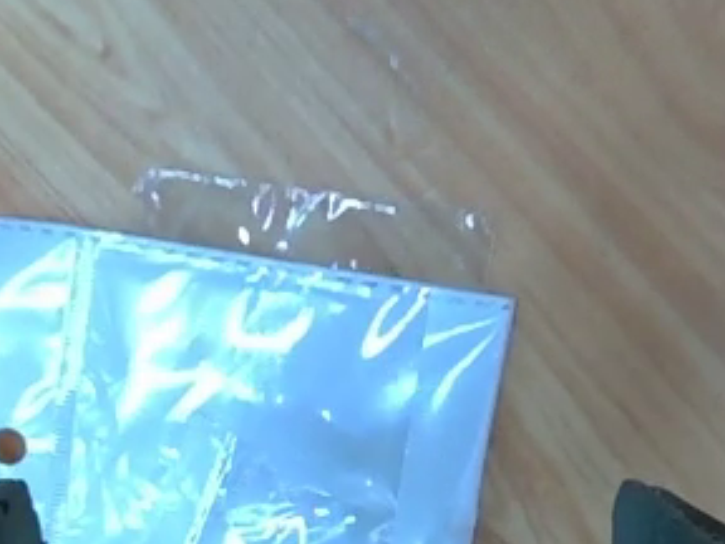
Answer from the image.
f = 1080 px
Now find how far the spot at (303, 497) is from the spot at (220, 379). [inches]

Just about 1 in.

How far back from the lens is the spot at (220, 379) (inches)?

Somewhere near 8 in.

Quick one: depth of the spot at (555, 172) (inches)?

About 8 in.

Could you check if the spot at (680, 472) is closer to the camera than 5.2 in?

no

